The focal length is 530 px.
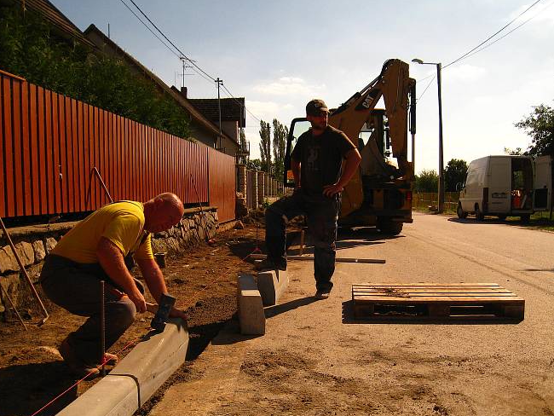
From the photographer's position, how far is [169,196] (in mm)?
3651

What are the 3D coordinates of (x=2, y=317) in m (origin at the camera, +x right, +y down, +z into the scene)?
(-2.44, 0.98, 4.71)

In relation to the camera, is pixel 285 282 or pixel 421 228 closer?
pixel 285 282

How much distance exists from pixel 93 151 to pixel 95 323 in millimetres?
4441

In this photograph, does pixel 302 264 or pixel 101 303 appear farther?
pixel 302 264

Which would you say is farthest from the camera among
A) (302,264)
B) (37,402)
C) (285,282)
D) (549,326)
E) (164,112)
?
(164,112)

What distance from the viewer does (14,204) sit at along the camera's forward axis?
5413 millimetres

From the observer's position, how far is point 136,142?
904 centimetres

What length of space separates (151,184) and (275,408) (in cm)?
735

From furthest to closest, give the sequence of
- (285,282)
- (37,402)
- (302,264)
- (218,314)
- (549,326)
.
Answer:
(302,264) → (285,282) → (218,314) → (549,326) → (37,402)

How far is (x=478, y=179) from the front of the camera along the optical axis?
23.0 m

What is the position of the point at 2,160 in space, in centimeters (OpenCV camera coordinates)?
(-270, -46, 524)

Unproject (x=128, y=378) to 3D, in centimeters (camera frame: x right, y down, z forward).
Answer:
(-83, 95, 291)

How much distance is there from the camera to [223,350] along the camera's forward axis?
13.0ft

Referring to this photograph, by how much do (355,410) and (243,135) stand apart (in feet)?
170

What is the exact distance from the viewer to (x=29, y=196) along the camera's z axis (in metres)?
5.69

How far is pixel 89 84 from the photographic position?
11.4 meters

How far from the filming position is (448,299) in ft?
15.5

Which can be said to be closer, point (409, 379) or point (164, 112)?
point (409, 379)

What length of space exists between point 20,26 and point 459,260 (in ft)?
27.6

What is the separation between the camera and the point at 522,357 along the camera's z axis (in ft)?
12.0

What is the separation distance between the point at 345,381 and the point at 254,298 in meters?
1.32

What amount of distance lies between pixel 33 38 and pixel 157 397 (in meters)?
8.32
